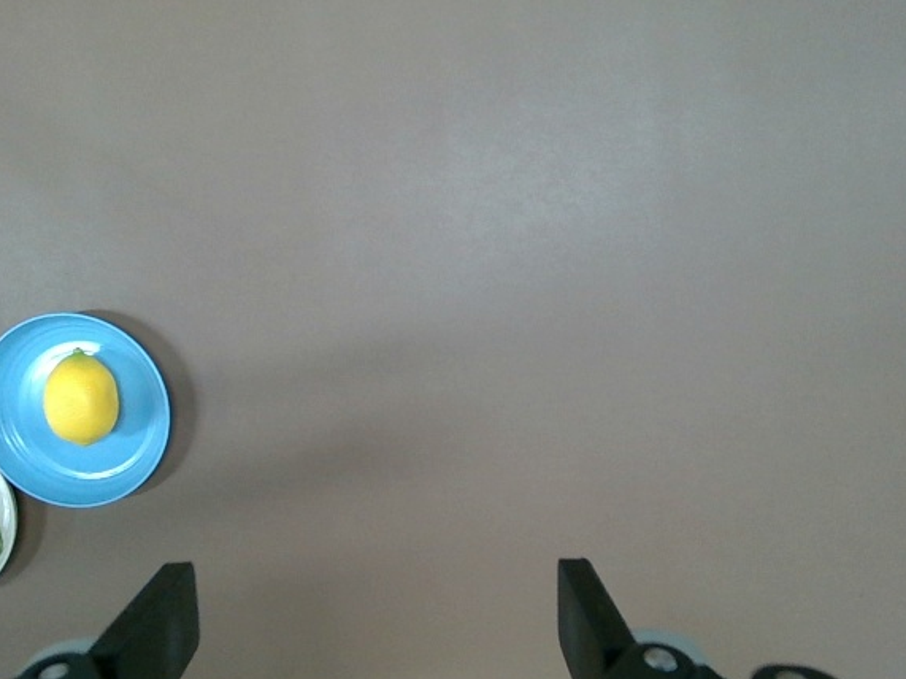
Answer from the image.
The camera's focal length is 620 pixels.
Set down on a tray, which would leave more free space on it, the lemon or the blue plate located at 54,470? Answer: the lemon
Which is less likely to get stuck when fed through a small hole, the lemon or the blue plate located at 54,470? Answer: the lemon
